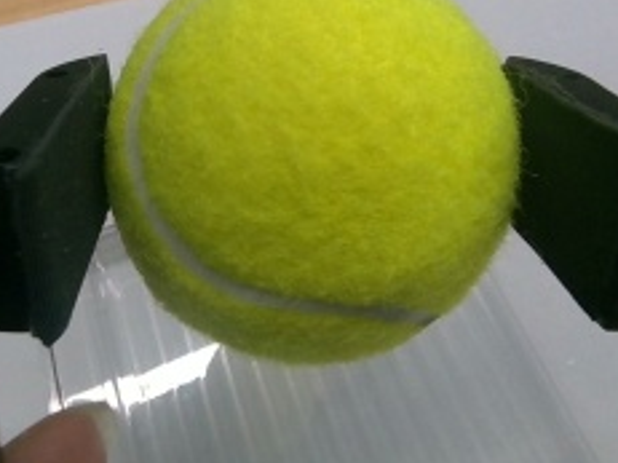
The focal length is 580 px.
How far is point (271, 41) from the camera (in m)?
0.085
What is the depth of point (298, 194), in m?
0.082
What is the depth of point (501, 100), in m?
0.094
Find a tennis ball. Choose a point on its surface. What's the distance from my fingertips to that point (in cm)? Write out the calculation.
Where the fingertips would meet: at (293, 122), depth ≈ 10.8 cm
Tennis ball: at (311, 135), depth ≈ 8.2 cm
Ahead = object depth − fingertip depth = 8.2 − 10.8 = -2.6 cm
Right of the fingertips ≈ 0.1 cm
Down from the fingertips ≈ 0.3 cm
Distance = √(ahead² + right² + down²) = √((-2.6)² + 0.1² + 0.3²) = 2.6 cm
